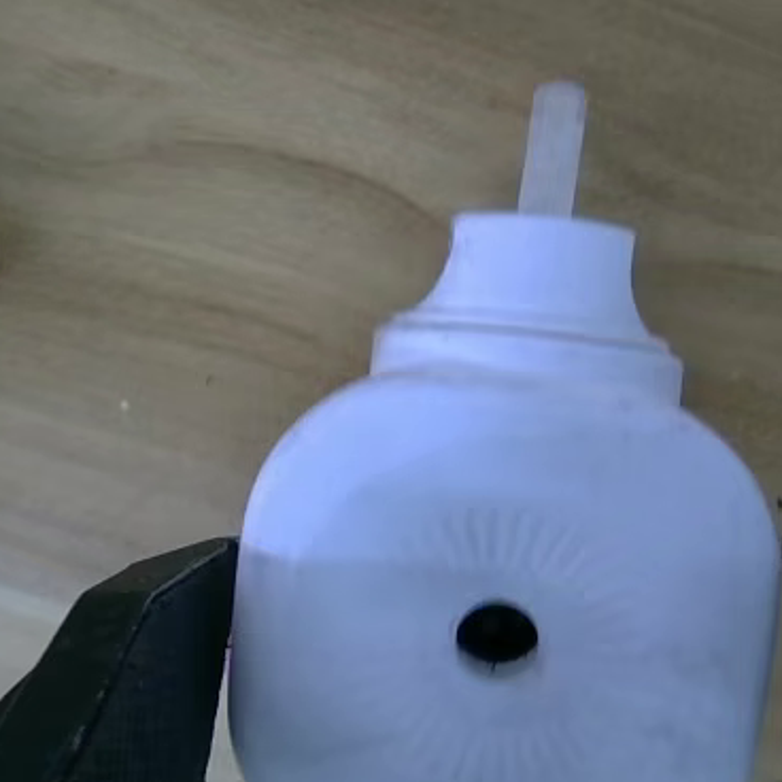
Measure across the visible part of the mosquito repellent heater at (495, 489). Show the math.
True span ≈ 5.3 cm
Opposite edges: (266, 464), (771, 520)
Span in the image = √((771 − 266)² + (520 − 464)²) = 508 px
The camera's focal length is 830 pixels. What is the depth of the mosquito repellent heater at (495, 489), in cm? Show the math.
Distance from the camera = focal length × true span / span in the image = 830 × 5.3 / 508 = 8.7 cm
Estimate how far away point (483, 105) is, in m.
0.108
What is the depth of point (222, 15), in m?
0.108
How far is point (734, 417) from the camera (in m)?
0.112
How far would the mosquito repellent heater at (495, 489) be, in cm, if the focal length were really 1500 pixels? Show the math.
Distance from the camera = focal length × true span / span in the image = 1500 × 5.3 / 508 = 15.6 cm
